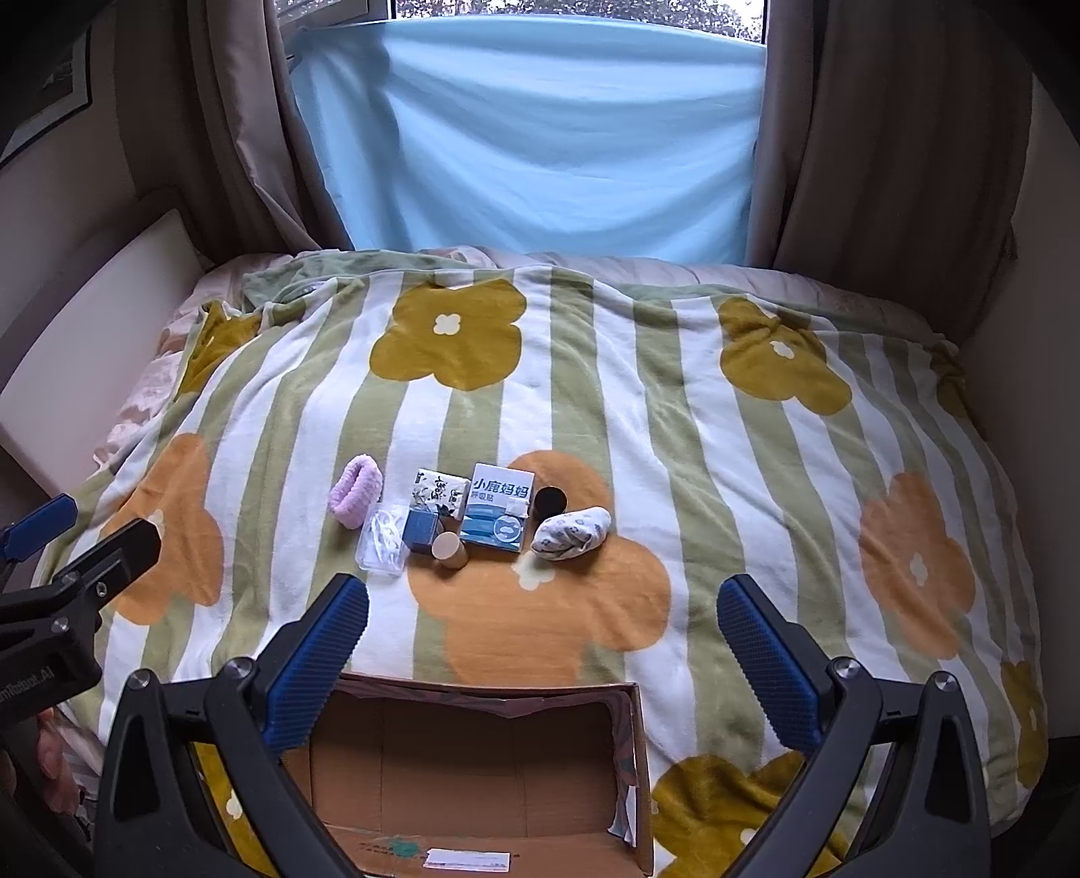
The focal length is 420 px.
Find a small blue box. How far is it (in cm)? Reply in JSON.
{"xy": [422, 525], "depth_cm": 42.2}
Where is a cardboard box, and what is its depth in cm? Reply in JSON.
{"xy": [414, 775], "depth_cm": 28.8}
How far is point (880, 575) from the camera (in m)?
0.373
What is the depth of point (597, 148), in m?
0.731
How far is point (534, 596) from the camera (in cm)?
38.8
